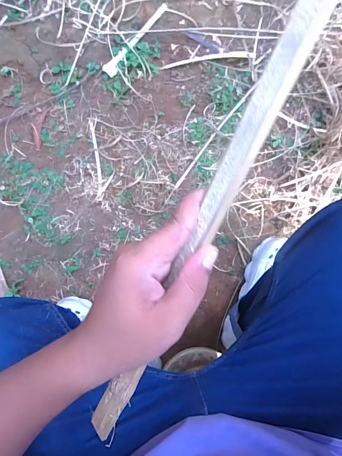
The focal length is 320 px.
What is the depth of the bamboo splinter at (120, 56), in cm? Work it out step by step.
Opposite edges: (167, 7), (104, 73)
Actual span ≈ 21.3 cm
Span in pixels = sqrt((167 - 104)^2 + (73 - 7)^2) = 91 px
Distance = focal length * actual span / span in pixels = 320 * 21.3 / 91 = 74.9 cm
